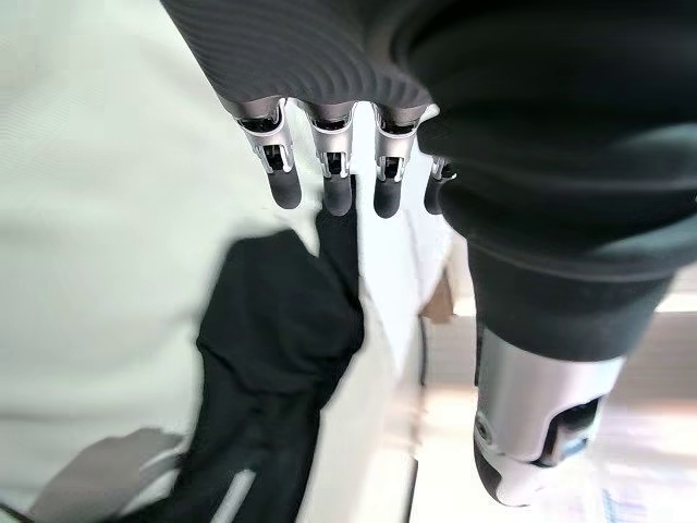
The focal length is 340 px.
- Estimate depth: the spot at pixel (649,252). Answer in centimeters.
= 4.8
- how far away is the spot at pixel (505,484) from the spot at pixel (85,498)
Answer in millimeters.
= 441
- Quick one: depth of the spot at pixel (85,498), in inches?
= 13.5
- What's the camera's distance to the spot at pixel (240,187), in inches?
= 15.7
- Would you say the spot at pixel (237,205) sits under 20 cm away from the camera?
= No
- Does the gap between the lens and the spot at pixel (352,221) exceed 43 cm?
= Yes
